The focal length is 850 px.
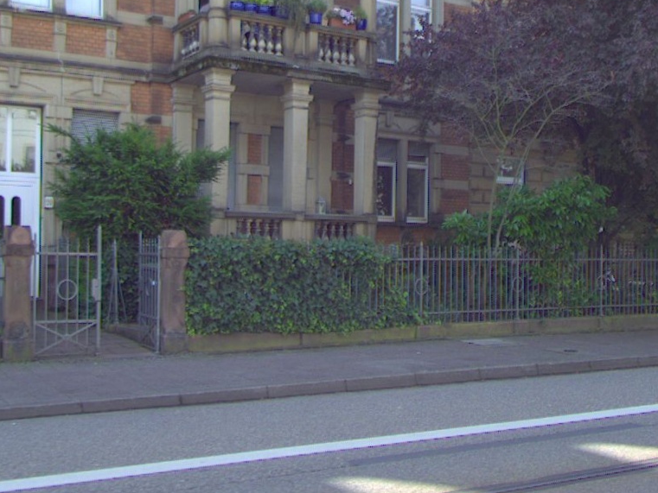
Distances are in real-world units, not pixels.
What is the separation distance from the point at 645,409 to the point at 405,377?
285cm

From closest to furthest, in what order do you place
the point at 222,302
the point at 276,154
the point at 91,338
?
the point at 91,338 < the point at 222,302 < the point at 276,154

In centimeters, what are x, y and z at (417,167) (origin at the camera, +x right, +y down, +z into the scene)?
(221, -193, 2178)

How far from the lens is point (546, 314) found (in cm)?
1506

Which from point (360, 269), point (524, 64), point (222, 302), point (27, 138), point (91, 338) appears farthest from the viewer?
point (27, 138)

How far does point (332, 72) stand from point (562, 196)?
524 centimetres

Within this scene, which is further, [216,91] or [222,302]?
[216,91]

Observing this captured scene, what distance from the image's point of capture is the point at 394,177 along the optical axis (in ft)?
68.2

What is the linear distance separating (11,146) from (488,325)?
11066mm

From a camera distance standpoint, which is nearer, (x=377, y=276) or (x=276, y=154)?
(x=377, y=276)

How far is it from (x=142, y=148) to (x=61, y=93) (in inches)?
164

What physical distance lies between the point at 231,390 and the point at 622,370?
5125 mm

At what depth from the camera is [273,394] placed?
8.71 meters

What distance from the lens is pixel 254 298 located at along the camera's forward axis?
11.7m

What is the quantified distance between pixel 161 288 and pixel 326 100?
9362mm

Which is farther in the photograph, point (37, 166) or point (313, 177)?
point (313, 177)

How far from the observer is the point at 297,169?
16820mm

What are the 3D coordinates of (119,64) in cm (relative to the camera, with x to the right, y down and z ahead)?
(-419, -349, 1681)

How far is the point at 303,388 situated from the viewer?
30.1ft

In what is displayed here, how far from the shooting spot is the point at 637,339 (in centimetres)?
1351

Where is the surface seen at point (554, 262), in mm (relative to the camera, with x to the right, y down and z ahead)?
(3977, 288, 15303)

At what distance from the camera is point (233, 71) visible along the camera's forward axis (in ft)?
54.2

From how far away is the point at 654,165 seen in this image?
1509 cm
